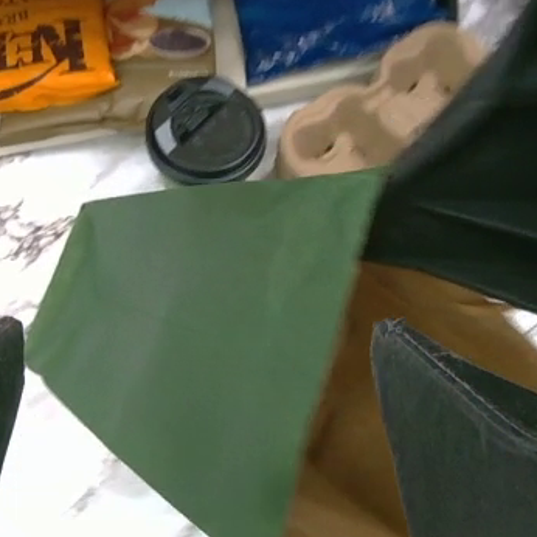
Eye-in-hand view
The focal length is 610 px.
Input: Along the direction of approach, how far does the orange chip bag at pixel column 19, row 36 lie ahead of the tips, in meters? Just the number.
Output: 0.381
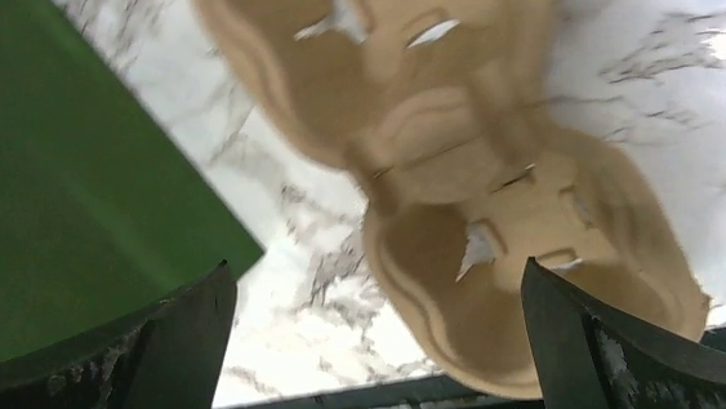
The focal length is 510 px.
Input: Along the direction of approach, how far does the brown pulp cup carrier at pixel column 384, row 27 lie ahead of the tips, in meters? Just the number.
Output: 0.094
